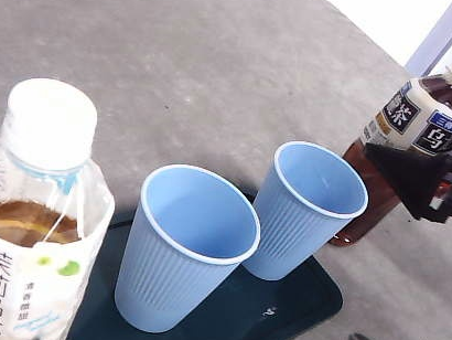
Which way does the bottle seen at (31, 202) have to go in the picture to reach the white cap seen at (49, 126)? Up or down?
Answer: Up.
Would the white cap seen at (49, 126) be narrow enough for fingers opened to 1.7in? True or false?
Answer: True.
